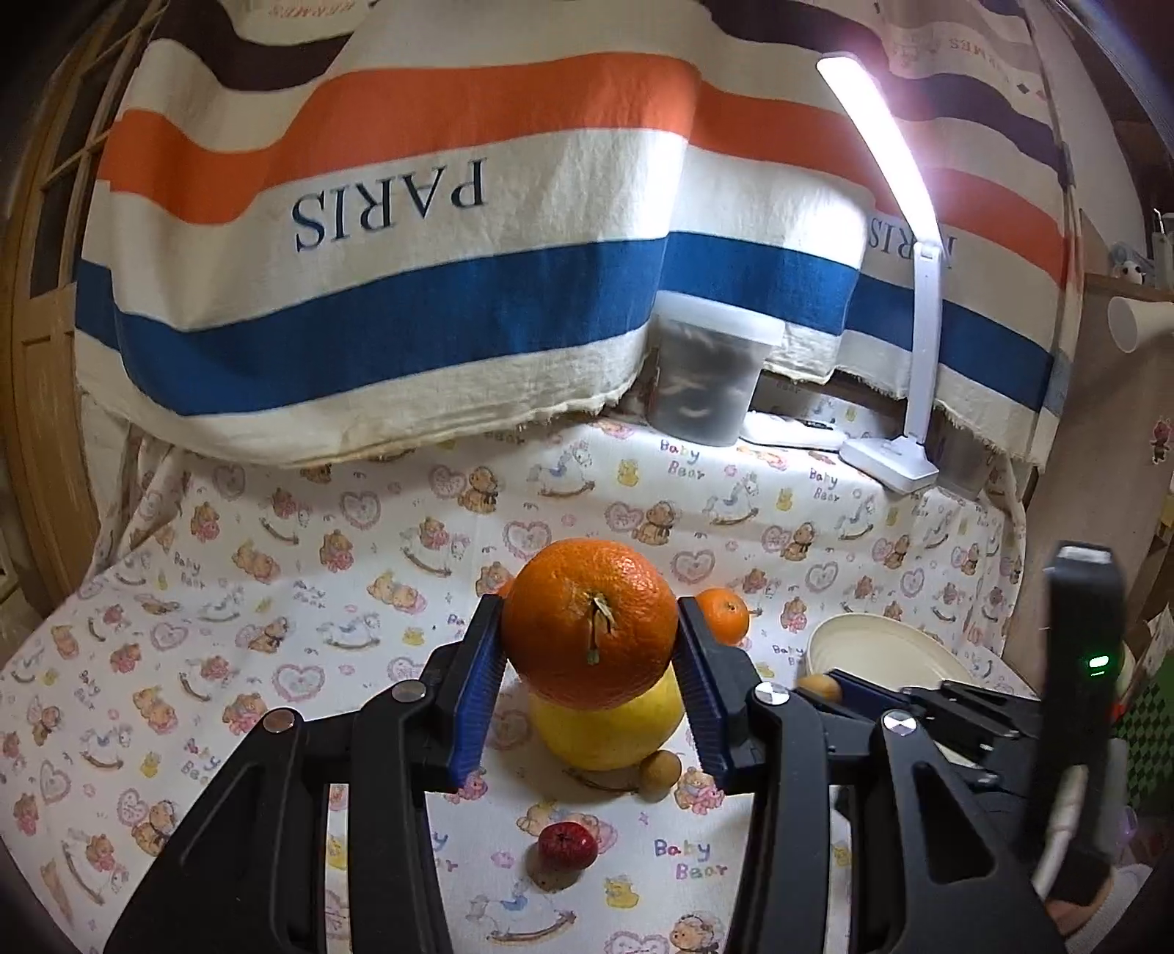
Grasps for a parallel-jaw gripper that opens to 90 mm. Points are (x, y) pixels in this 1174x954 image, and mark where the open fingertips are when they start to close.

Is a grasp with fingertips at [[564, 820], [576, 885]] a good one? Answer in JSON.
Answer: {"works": true}

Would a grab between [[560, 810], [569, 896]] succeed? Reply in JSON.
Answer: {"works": true}

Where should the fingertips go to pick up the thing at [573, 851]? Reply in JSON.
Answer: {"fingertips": [[516, 833], [615, 870]]}

